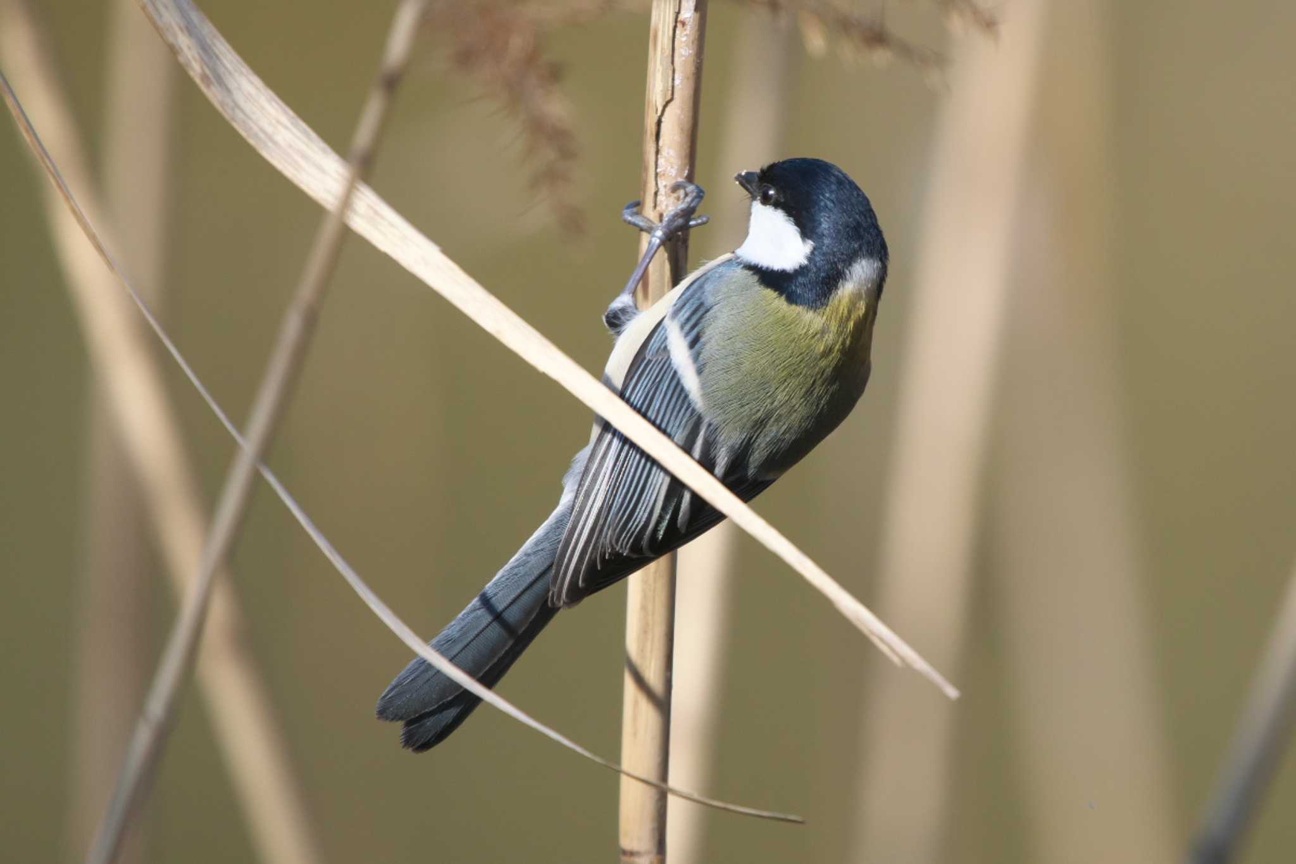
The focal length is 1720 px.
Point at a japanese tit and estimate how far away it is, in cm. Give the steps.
Position in the image: (709, 398)
Endpoints: (409, 745), (870, 206)
Size in the image = sqrt((870 - 409)**2 + (745 - 206)**2) = 709 px
Actual size ~ 13.2 cm
Distance from the camera = focal length * actual size / size in the image = 1720 * 13.2 / 709 = 32.0 cm
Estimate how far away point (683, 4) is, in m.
0.274
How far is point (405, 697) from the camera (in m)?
0.286
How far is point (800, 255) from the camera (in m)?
0.329
